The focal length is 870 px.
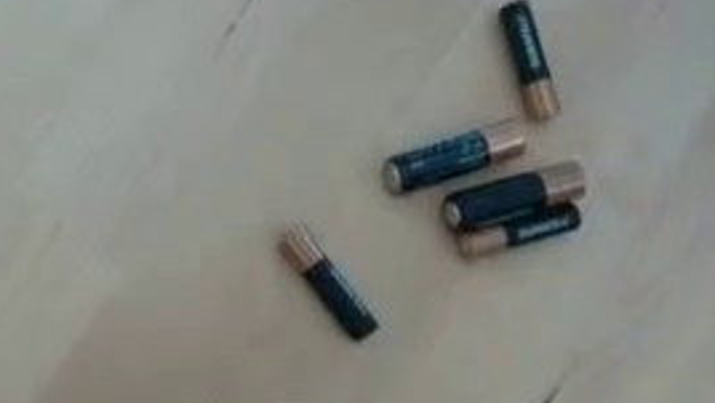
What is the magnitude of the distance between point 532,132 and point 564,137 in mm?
12

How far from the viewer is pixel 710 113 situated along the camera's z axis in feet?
1.154

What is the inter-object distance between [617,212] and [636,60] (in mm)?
58

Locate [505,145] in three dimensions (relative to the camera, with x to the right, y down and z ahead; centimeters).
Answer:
(4.9, -1.8, 31.5)

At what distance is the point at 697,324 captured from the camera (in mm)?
334

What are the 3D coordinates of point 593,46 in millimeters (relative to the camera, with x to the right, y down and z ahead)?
(83, -55, 341)

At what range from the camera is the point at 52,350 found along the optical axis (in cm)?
25.8

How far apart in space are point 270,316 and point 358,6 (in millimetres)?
113

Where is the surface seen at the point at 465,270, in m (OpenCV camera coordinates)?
(0.036, 0.025, 0.309)

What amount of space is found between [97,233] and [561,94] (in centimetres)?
17.4

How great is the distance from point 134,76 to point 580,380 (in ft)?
0.611

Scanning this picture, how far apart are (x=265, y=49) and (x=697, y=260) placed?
175 mm

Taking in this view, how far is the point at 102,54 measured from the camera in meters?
0.281

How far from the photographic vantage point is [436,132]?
0.315m

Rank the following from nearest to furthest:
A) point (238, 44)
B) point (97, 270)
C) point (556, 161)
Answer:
point (97, 270), point (238, 44), point (556, 161)

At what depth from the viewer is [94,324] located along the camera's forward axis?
10.40 inches

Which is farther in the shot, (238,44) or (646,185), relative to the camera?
(646,185)

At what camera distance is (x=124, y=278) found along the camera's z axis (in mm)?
270

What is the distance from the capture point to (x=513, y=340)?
0.310 meters

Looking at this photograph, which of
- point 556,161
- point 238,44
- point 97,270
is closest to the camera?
point 97,270

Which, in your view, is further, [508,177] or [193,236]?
[508,177]

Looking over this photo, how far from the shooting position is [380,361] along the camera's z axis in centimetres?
29.3
